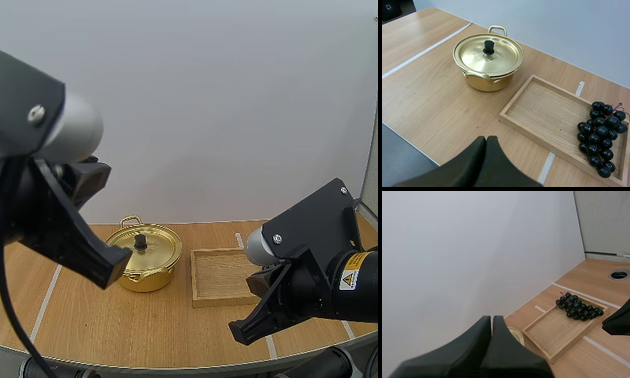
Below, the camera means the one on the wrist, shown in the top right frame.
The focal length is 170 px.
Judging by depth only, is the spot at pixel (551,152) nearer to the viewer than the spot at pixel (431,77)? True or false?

True

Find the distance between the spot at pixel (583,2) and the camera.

16.2 inches

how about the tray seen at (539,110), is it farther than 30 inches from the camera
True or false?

False

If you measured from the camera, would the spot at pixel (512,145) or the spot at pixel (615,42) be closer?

The spot at pixel (512,145)

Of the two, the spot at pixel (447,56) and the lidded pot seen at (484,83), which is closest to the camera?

The lidded pot seen at (484,83)

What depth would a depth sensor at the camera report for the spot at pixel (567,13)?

17.7 inches

